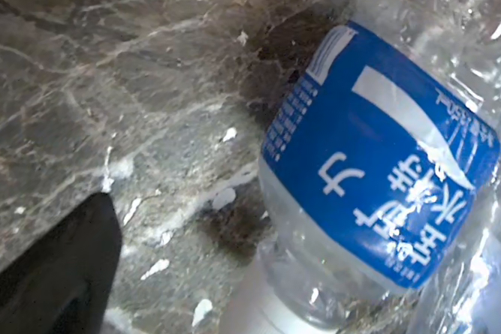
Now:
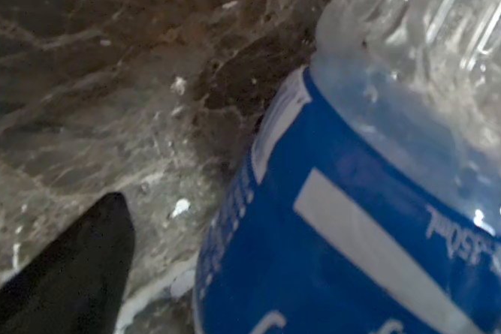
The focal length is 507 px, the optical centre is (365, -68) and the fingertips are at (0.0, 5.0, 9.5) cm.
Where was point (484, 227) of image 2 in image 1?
[467, 105]
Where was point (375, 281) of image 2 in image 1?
[405, 129]
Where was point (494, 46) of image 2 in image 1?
[478, 2]
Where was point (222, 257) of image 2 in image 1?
[294, 131]
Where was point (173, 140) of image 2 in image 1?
[233, 80]
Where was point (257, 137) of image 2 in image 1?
[311, 65]
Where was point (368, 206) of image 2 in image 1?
[401, 85]
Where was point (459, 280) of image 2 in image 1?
[453, 134]
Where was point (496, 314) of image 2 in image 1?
[472, 162]
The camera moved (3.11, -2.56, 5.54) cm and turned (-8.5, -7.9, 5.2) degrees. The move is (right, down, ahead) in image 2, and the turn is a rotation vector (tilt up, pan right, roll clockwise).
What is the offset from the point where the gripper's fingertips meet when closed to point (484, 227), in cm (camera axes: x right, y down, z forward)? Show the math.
Same point in image 1: (467, 105)
Lens distortion: small
With the camera's turn undone = (467, 105) rotated by (8.5, 7.9, -5.2) degrees = (549, 17)
Parallax in y = 17 - 227 = -210 px
Pixels from centre = 17 - (-68) = 85 px
Depth = (focal length · move down - pixels from centre · move ahead) / parallax = (507 · (-2.56) - 85 · 5.54) / (-210) = (-1297.92 - 470.9) / (-210) = -1768.82 / (-210) = 8.4 cm
Right of the camera ≈ 2.0 cm
Down from the camera ≈ 4.6 cm
Offset = (right, down, depth) - fingertips = (2.0, 4.6, 8.4) - (0.0, 5.0, 9.5) = (2.0, -0.4, -1.1) cm
Between the fingers? yes
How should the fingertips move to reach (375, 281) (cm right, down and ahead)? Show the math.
Same point in image 1: (405, 129)
Lens distortion: small
With the camera's turn undone = (405, 129) rotated by (8.5, 7.9, -5.2) degrees = (487, 43)
Parallax in y = 43 - 281 = -238 px
Pixels from centre = 43 - (-68) = 111 px
Depth = (focal length · move down - pixels from centre · move ahead) / parallax = (507 · (-2.56) - 111 · 5.54) / (-238) = (-1297.92 - 614.94) / (-238) = -1912.86 / (-238) = 8.0 cm
Right of the camera ≈ 0.2 cm
Down from the camera ≈ 5.2 cm
Offset = (right, down, depth) - fingertips = (0.2, 5.2, 8.0) - (0.0, 5.0, 9.5) = (0.2, 0.2, -1.5) cm
Between the fingers? yes
